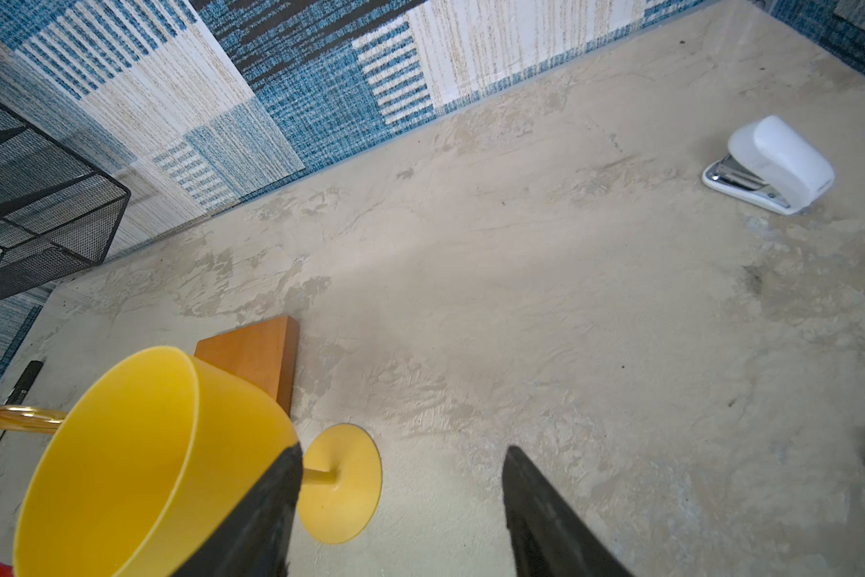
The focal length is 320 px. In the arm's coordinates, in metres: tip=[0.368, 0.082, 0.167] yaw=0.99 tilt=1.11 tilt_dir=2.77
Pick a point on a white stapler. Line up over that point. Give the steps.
White stapler: pixel (773, 171)
Spot straight below the gripper: (486, 500)
Gap right in the image: about 0.217 m
Gap up in the image: about 0.164 m
Image right, in the arm's axes = (cos(yaw), sin(yaw)) = (cos(0.99), sin(0.99)) = (0.549, 0.836)
Image up, in the arm's axes = (-sin(yaw), cos(yaw)) = (-0.836, 0.549)
Move = gap right * image right + gap up * image up = 0.217 * (0.549, 0.836) + 0.164 * (-0.836, 0.549) = (-0.018, 0.271) m
New position = tip + move = (0.368, 0.082) + (-0.018, 0.271) = (0.350, 0.353) m
Distance to move = sqrt((-0.018)^2 + 0.271^2) = 0.272 m
Lined up before moving (within 0.02 m)? 0.272 >= 0.02, so no
